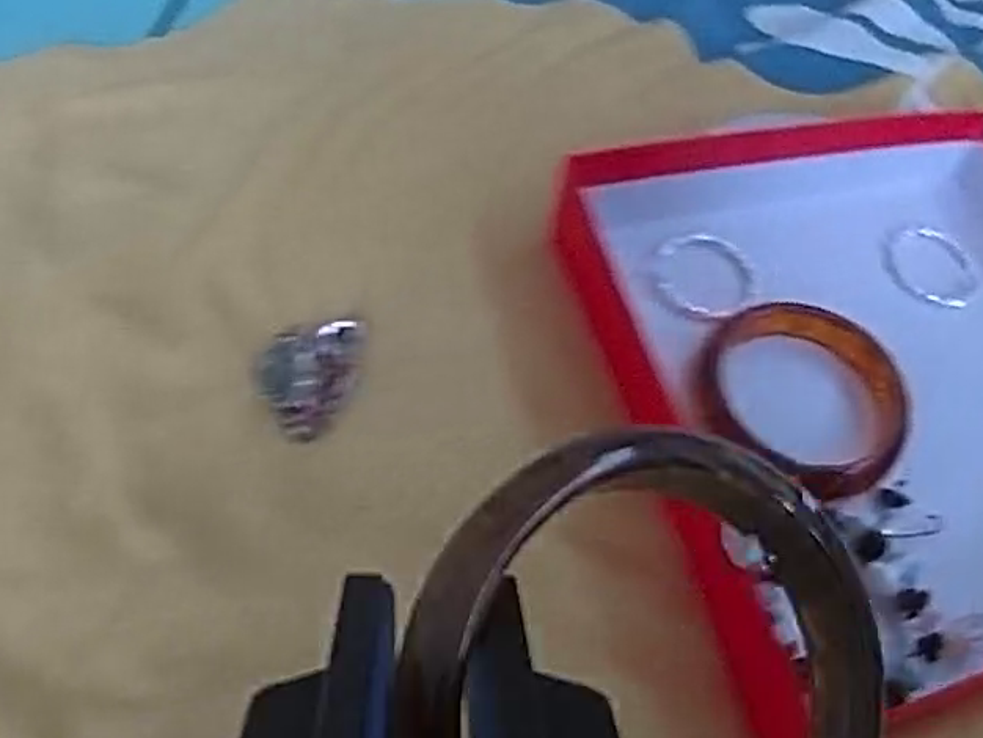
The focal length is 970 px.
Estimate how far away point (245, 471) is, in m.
0.285
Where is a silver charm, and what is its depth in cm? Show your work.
Position in the image: (308, 366)
Endpoints: (261, 393), (358, 373)
Span in pixels = √((358 − 261)² + (393 − 373)²) = 99 px
Real span ≈ 3.2 cm
Depth = focal length × real span / span in pixels = 970 × 3.2 / 99 = 31.4 cm
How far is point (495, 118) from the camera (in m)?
0.381
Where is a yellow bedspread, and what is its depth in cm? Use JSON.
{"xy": [239, 27], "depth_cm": 41.9}
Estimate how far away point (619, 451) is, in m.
0.126
